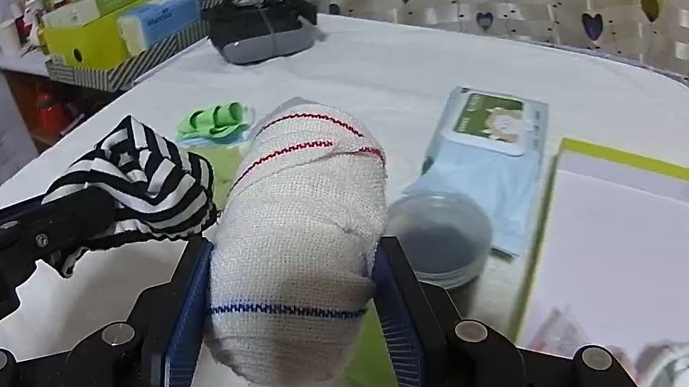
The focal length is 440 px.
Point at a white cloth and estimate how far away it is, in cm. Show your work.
Position in the image: (305, 212)
Endpoints: (218, 230), (372, 259)
Span in the image = √((372 - 218)² + (259 - 230)²) = 157 px
True span ≈ 4.0 cm
Depth = focal length · true span / span in the image = 440 · 4.0 / 157 = 11.2 cm
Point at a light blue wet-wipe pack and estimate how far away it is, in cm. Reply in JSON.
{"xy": [486, 148], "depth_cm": 27.5}
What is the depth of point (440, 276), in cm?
21.1
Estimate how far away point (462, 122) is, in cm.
30.4
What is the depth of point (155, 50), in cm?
68.4
